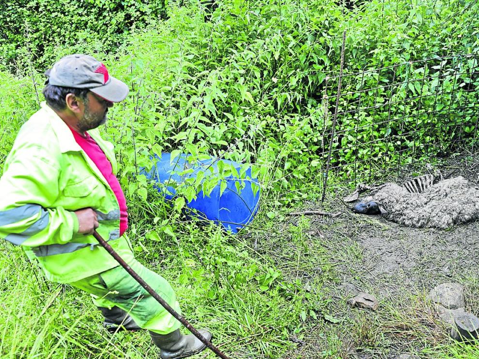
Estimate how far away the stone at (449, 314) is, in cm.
288.7
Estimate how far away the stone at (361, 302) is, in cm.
311.5
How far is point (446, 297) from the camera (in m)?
3.064
